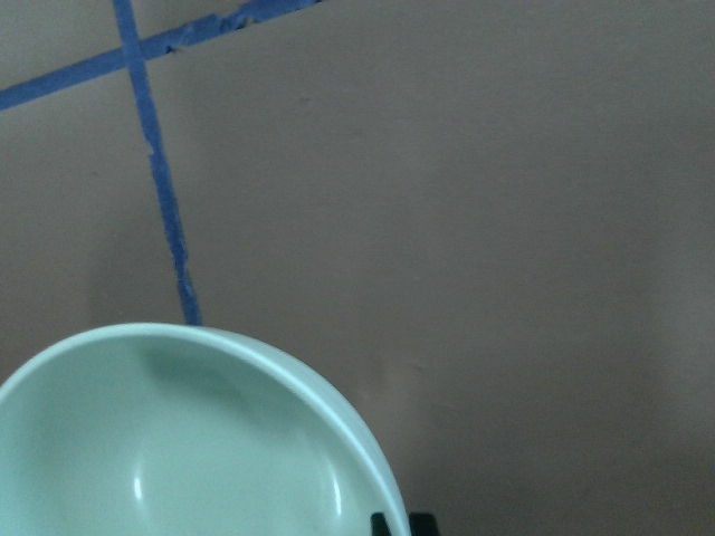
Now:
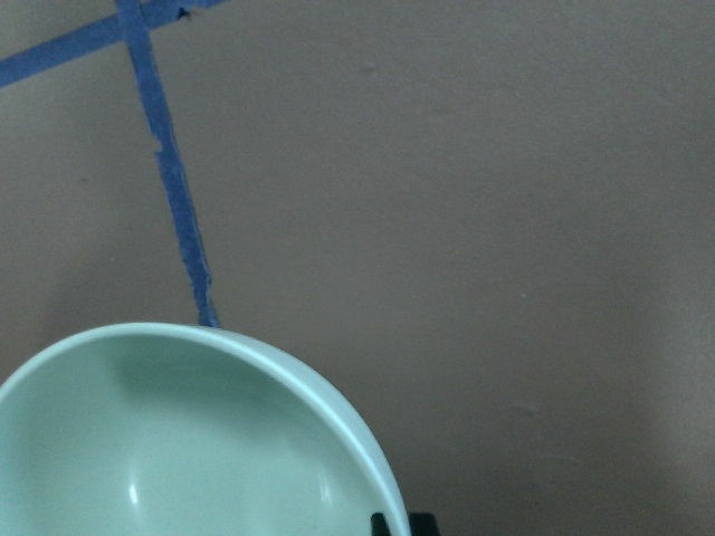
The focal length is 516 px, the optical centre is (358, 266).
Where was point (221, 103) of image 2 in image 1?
[198, 119]
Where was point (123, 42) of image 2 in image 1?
[126, 69]
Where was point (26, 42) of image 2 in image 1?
[53, 65]
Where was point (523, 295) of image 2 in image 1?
[415, 277]
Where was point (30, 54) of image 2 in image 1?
[57, 74]
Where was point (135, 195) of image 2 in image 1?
[132, 187]
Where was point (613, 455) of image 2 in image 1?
[478, 402]
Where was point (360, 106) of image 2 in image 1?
[299, 127]
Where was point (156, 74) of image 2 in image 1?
[150, 94]
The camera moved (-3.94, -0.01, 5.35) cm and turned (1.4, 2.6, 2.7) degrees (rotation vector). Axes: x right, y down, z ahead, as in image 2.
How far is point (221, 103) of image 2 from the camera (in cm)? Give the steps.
In image 1: (198, 119)
Lens distortion: small
With the camera's turn undone = (198, 119) rotated by (-1.4, -2.6, -2.7) degrees = (167, 139)
Parallax in x = 167 - 221 = -54 px
Pixels from centre = 167 - 358 = -191 px
Depth = (focal length * move right - pixels from centre * move ahead) / parallax = (516 * (-3.94) - (-191) * 5.35) / (-54) = (-2033.04 - (-1021.85)) / (-54) = -1011.19 / (-54) = 18.7 cm
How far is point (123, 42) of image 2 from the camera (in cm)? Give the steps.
In image 1: (126, 69)
Lens distortion: small
With the camera's turn undone = (126, 69) rotated by (-1.4, -2.6, -2.7) degrees = (91, 91)
Parallax in y = 91 - 42 = 49 px
Pixels from centre = 91 - 266 = -175 px
Depth = (focal length * move down - pixels from centre * move ahead) / parallax = (516 * (-0.01) - (-175) * 5.35) / 49 = (-5.16 - (-936.25)) / 49 = 931.09 / 49 = 19.0 cm
